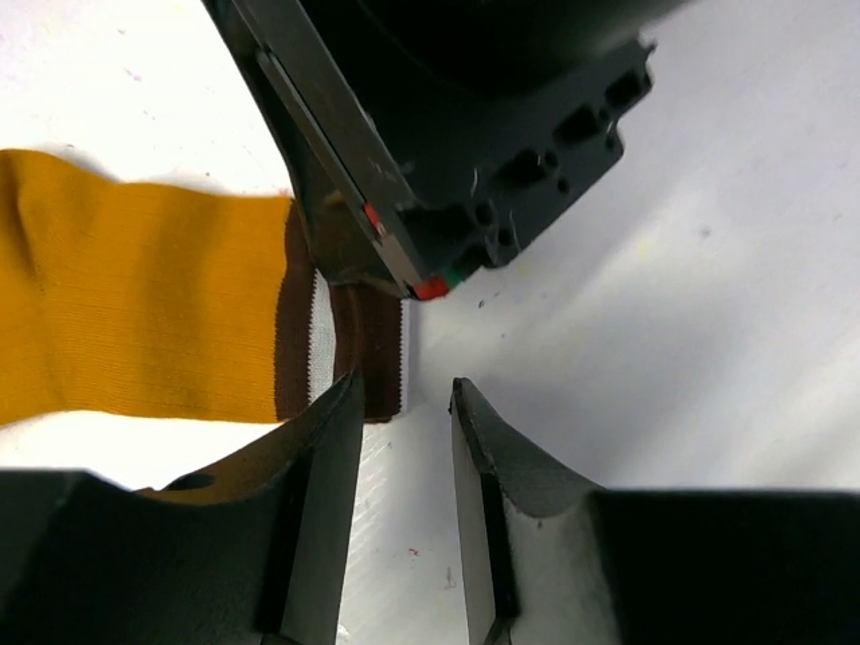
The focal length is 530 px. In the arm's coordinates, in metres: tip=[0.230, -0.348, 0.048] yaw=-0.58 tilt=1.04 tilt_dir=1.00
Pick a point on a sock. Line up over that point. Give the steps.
Sock: pixel (156, 301)
Spot straight below the gripper: (413, 392)
Error right in the image ≈ -0.090 m
Error up in the image ≈ 0.030 m
Image right, in the arm's axes = (cos(yaw), sin(yaw)) = (cos(-0.58), sin(-0.58)) = (0.836, -0.548)
Image up, in the arm's axes = (-sin(yaw), cos(yaw)) = (0.548, 0.836)
Move = error right × image right + error up × image up = -0.090 × (0.836, -0.548) + 0.030 × (0.548, 0.836) = (-0.059, 0.074) m
Goal = tip + move = (0.230, -0.348) + (-0.059, 0.074) = (0.171, -0.274) m
Length of the move = √((-0.059)² + 0.074²) = 0.095 m
Lined up to begin with (within 0.02 m)? 0.095 ≥ 0.02, so no
